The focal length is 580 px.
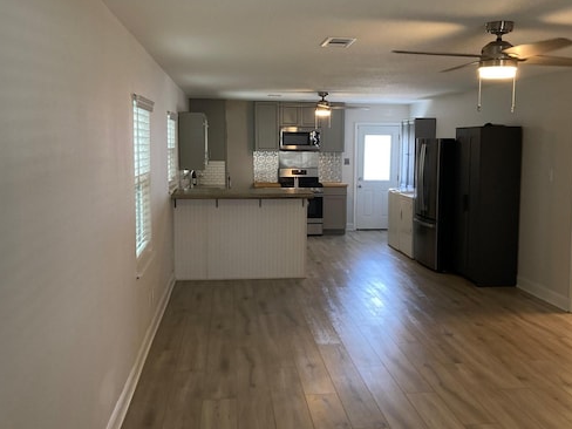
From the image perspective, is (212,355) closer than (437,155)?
Yes

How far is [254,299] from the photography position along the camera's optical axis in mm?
6268

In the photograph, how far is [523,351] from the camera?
4.70m

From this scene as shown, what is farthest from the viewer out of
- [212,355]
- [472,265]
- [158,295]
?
[472,265]

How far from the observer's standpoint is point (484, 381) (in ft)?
13.4

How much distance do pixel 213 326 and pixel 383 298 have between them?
2007 mm

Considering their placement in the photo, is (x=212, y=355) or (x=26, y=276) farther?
(x=212, y=355)

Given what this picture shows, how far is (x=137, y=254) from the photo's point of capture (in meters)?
4.45

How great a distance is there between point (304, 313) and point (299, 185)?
5.15 metres

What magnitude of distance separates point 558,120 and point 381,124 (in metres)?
5.44

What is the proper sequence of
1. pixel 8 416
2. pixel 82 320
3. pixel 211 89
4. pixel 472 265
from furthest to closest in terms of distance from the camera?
pixel 211 89, pixel 472 265, pixel 82 320, pixel 8 416

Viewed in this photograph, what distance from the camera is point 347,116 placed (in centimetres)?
1107

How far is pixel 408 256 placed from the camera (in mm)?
8606

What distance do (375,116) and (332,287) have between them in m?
5.30

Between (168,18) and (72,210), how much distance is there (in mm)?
1543

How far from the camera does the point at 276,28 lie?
3.75m

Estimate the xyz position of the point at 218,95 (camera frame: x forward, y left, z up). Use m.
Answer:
(9.26, 1.06, 1.89)

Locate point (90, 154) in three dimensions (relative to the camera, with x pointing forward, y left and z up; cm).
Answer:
(287, 95, 29)

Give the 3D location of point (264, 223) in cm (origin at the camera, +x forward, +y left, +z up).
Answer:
(709, 26, -11)

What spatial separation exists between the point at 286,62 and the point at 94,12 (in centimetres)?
250

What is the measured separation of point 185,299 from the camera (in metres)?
6.26

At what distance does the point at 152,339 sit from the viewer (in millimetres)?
4955

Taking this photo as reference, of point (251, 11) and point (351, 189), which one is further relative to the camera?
point (351, 189)
